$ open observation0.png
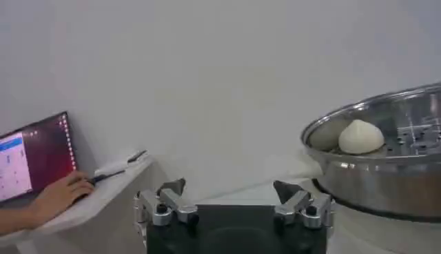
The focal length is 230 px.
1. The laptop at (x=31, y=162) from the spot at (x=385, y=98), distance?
1076 millimeters
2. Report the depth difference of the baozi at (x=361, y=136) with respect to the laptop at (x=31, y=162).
-412 millimeters
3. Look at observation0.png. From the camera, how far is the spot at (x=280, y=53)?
654 millimeters
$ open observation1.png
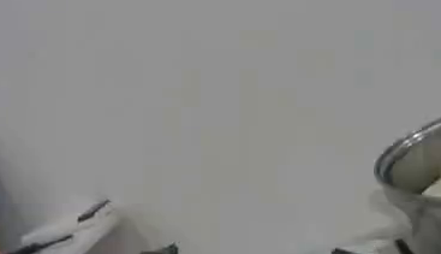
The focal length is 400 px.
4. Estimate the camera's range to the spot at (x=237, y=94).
716 millimeters
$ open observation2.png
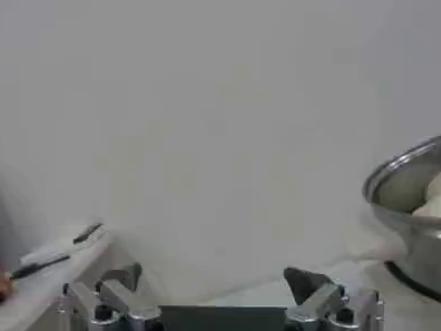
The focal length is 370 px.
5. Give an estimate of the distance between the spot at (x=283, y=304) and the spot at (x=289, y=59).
432 millimeters
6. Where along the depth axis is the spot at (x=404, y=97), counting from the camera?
654 millimeters
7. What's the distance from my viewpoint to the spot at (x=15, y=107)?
758 millimeters
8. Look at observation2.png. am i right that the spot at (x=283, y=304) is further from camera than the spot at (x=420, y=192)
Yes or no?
yes
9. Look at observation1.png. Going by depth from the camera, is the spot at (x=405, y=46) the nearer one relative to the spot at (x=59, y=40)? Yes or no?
yes
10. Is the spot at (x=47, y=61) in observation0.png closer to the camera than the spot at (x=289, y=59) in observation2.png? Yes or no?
no
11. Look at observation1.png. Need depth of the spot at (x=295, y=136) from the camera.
706 millimeters
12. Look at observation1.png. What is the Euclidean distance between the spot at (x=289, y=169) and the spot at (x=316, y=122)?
98 millimeters
